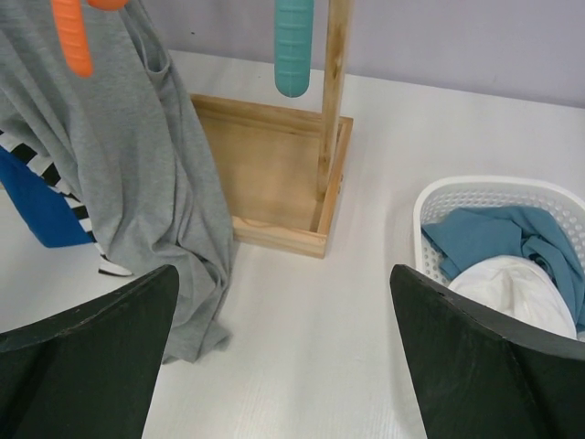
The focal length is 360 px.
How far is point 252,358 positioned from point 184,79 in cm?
56.0

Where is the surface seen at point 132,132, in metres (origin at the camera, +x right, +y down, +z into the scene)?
(-0.197, -0.111, 0.438)

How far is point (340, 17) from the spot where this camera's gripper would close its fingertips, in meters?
0.249

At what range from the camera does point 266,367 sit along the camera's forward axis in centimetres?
46.6

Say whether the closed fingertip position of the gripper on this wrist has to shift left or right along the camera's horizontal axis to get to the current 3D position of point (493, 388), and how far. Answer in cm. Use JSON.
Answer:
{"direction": "right", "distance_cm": 4.7}

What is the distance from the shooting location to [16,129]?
1.221ft

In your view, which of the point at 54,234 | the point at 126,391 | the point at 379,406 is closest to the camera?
the point at 126,391

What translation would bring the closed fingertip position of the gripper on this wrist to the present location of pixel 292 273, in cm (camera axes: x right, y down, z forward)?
(0.3, 5.4, 37.7)

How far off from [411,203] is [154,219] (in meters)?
0.389

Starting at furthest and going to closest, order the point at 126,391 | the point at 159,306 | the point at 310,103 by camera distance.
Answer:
the point at 310,103 > the point at 159,306 > the point at 126,391

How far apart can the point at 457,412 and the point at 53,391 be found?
0.308 ft

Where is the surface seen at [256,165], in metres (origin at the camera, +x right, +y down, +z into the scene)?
(-0.061, -0.096, 0.611)

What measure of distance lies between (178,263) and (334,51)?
310 mm

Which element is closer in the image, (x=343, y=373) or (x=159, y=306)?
(x=159, y=306)

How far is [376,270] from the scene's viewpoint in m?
0.524

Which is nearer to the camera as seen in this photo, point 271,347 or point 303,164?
point 271,347

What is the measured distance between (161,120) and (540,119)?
2.151ft

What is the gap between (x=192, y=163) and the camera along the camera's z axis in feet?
1.652

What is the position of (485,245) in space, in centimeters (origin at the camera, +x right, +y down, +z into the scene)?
(27.3, 3.2, 50.1)

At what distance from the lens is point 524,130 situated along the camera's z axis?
0.640m

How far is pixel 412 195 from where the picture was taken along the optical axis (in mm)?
582

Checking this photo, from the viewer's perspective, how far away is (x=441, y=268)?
502mm

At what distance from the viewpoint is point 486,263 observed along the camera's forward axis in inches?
19.03

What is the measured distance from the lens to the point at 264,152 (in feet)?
2.049

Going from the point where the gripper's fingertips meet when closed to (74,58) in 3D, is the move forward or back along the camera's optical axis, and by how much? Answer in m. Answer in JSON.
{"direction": "forward", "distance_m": 0.037}

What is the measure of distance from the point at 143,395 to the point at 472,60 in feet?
2.411
